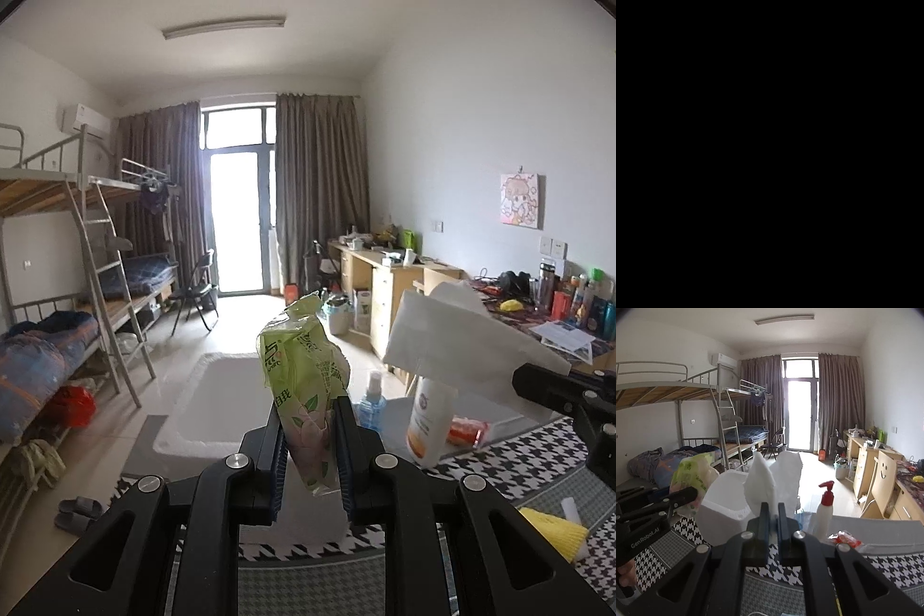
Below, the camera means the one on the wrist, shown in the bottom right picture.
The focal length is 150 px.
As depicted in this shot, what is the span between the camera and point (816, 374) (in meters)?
3.196

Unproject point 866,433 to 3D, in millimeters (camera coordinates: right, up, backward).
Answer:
(1876, 589, -2355)

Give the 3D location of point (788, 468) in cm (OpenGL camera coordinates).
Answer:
(2.1, -0.7, -16.7)

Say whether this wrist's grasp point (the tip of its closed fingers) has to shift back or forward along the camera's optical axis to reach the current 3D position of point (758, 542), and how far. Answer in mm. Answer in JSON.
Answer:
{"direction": "back", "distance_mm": 53}

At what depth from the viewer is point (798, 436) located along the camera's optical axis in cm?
389.8

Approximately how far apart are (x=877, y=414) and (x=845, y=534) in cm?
283.5

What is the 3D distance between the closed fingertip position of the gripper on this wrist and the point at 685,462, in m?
0.129

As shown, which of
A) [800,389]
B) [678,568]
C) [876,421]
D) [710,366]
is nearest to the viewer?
[678,568]

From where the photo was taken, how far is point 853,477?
87.08 inches

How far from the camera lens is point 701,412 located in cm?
275.6

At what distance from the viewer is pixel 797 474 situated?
16.3cm

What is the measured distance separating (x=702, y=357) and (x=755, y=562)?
3617 mm

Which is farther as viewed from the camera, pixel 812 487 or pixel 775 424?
pixel 775 424

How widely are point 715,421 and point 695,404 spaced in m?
0.755

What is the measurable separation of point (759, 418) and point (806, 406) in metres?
1.324

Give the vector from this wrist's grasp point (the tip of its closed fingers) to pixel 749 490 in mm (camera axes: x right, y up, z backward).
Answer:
(-23, 16, -11)

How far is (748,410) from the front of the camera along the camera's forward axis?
3948 mm

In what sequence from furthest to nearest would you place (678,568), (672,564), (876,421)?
1. (876,421)
2. (672,564)
3. (678,568)

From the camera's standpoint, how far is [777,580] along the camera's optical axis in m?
0.246

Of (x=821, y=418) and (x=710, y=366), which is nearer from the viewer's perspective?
(x=710, y=366)

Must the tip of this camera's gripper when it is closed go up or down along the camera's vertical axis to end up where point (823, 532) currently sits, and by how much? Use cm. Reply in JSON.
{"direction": "down", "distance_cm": 11.6}

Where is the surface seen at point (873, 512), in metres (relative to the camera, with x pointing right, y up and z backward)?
(1.083, -0.508, -1.166)

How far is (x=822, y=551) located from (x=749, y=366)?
449.3cm

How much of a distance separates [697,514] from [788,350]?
4.215 metres

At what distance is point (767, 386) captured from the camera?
11.566 ft

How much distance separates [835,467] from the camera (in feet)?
7.864

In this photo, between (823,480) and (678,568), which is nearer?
(678,568)
